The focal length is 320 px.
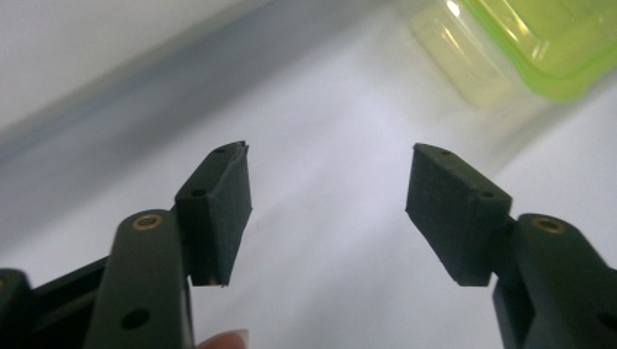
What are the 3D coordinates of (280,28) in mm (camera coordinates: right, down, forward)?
(-17, -86, 184)

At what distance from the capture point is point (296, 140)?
6.56 inches

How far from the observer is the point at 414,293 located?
15.2cm

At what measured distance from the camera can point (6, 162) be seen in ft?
0.477

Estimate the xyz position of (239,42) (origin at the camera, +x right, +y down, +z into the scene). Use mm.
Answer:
(-39, -75, 178)

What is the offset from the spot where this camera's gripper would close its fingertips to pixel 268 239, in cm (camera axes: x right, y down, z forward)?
(-2.9, 2.9, 3.9)

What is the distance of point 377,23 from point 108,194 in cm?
17.6

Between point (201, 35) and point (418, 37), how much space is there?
128mm

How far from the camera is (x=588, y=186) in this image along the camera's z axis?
180mm

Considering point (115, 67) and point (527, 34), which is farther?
point (527, 34)

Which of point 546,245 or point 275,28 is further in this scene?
point 275,28

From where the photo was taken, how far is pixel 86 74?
14.7 cm

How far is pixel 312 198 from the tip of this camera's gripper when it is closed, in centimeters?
4.9

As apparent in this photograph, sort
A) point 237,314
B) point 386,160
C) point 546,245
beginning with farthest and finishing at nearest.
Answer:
point 386,160, point 237,314, point 546,245

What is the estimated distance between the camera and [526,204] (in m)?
0.172

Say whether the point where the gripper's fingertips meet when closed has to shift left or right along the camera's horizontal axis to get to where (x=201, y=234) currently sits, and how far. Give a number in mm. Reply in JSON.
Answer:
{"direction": "left", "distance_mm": 36}

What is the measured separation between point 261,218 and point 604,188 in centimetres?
19.6

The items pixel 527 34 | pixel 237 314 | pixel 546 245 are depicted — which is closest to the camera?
pixel 546 245

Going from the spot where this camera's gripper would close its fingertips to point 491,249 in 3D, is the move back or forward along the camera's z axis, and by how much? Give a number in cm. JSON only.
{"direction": "back", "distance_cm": 3.2}

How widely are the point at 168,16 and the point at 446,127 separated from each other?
161 mm

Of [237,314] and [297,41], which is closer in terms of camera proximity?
[237,314]

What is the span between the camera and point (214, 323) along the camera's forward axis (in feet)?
0.452

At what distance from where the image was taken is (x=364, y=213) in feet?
0.526

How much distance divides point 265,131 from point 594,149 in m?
0.194

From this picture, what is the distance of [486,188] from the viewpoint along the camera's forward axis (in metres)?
0.079

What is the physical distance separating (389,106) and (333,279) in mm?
99

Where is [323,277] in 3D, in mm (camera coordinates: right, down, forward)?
(7, 48, 149)
